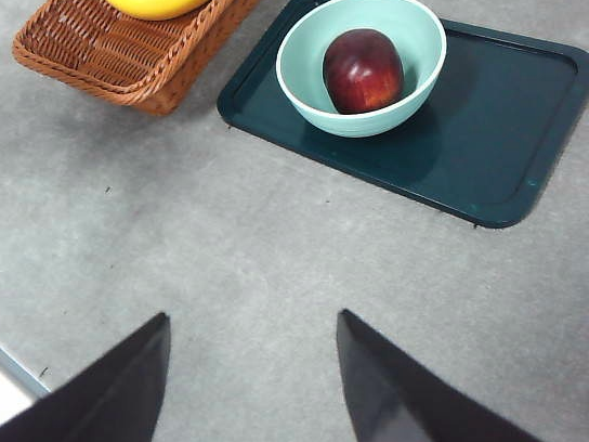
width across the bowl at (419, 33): 0.119m
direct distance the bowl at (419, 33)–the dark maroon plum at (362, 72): 0.059m
